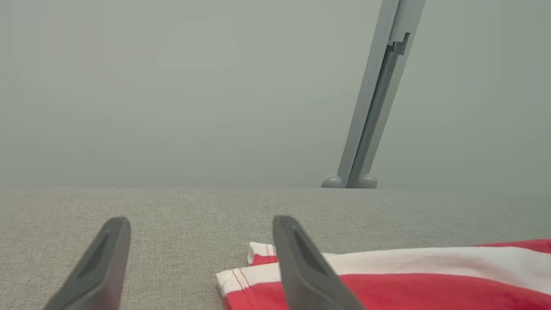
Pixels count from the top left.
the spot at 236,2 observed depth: 572 mm
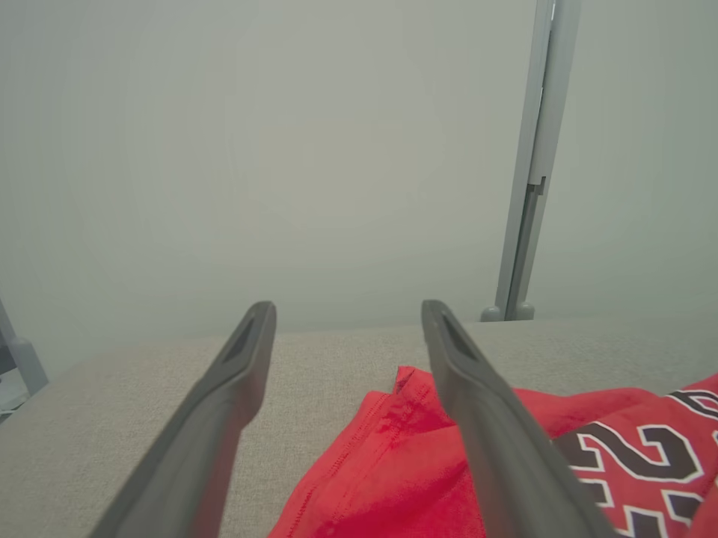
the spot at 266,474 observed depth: 254 mm
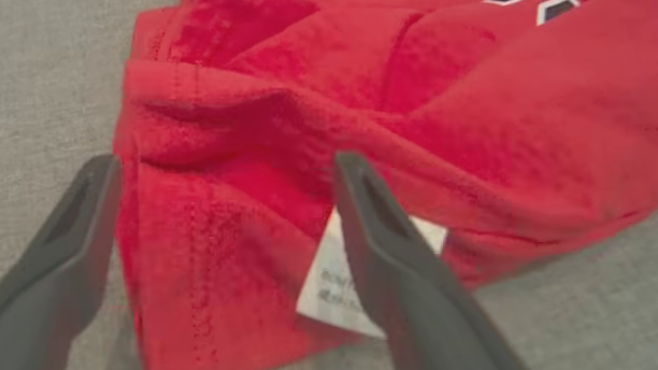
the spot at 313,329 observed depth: 144 mm
